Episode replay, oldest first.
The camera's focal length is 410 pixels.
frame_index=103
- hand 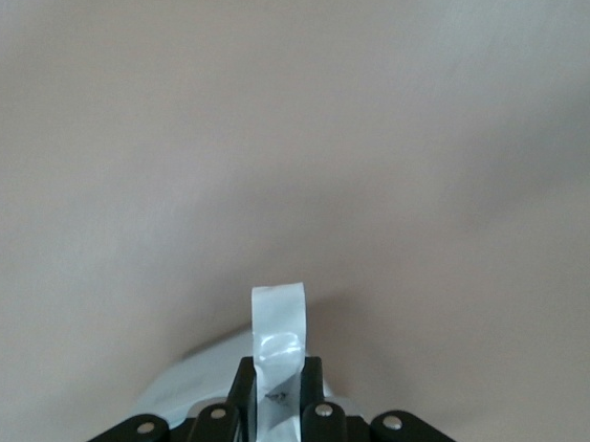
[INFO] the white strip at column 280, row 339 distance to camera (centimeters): 14.5
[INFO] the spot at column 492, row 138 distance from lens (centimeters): 29.0
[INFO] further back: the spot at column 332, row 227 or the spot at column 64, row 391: spot at column 64, row 391
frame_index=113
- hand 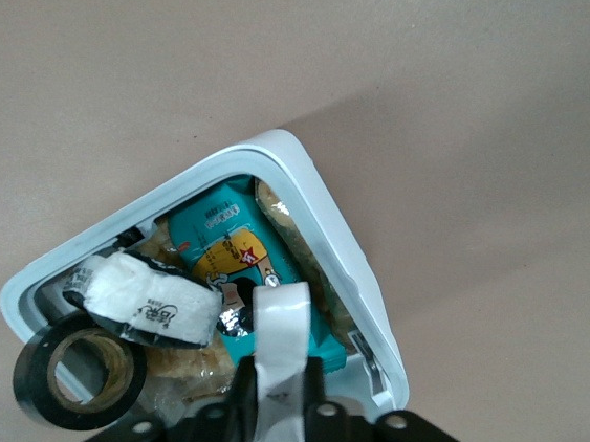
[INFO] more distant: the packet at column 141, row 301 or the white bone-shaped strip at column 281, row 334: packet
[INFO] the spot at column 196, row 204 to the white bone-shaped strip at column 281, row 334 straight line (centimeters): 8.7
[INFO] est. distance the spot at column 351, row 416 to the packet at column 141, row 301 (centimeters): 10.0
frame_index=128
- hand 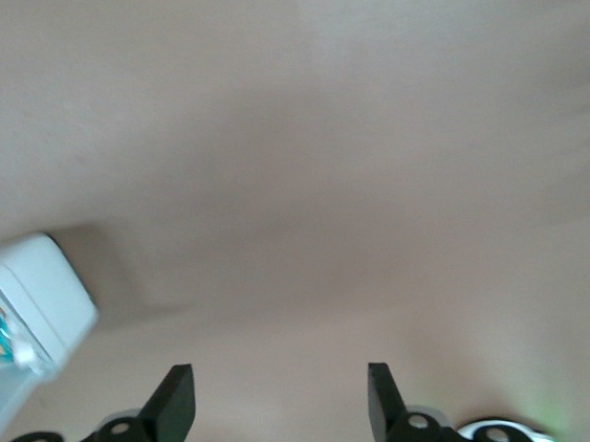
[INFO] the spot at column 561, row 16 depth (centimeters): 41.2
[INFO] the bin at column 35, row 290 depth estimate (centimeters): 48.2
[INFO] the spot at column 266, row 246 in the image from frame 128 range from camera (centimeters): 53.7
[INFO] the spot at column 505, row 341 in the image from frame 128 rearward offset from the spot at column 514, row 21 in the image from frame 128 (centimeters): 15.7
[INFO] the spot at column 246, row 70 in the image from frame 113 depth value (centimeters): 26.3
